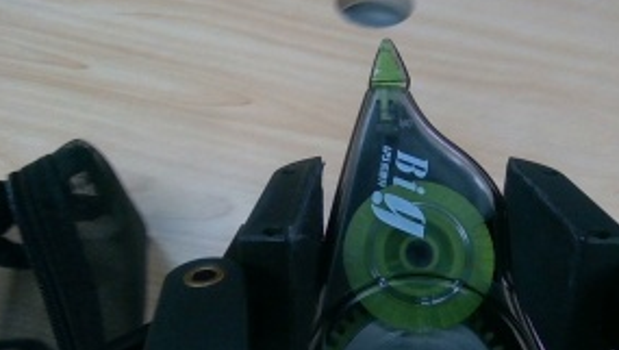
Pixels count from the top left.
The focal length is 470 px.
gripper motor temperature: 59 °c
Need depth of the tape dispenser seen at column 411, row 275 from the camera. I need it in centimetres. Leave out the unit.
7.8
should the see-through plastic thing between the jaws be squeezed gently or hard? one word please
gently
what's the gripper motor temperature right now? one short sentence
the gripper motor is at 59 °c.
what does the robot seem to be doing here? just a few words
gripping a correction tape
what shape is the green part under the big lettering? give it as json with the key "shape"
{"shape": "round"}
